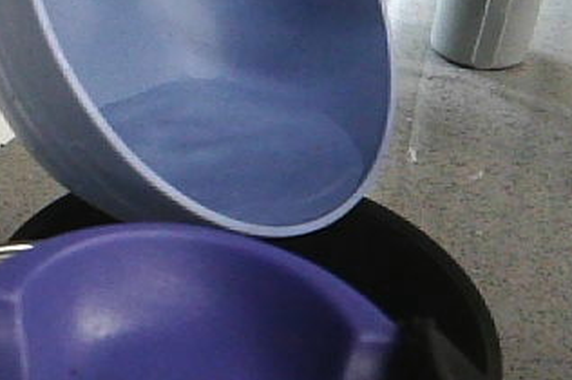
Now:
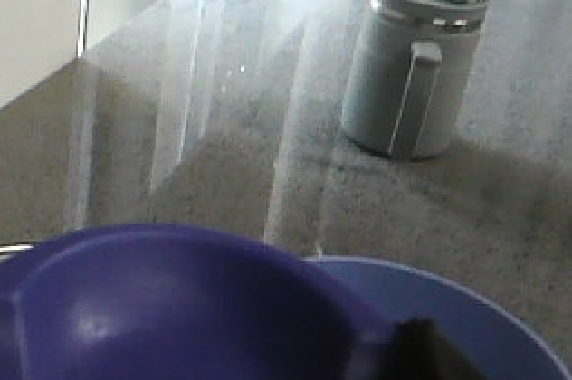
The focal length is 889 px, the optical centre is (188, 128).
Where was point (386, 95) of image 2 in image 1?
[469, 14]
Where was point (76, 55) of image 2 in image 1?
out of view
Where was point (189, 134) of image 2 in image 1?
hidden
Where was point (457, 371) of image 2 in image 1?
on the gripper
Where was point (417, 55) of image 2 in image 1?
out of view
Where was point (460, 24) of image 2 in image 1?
out of view
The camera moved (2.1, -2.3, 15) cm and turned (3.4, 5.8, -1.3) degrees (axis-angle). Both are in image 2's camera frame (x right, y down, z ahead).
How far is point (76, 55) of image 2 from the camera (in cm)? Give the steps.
In image 1: out of view, so can't triangulate
Depth ≈ 76.2 cm
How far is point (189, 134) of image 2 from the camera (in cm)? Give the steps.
In image 1: hidden, so can't triangulate
Depth ≈ 66.4 cm
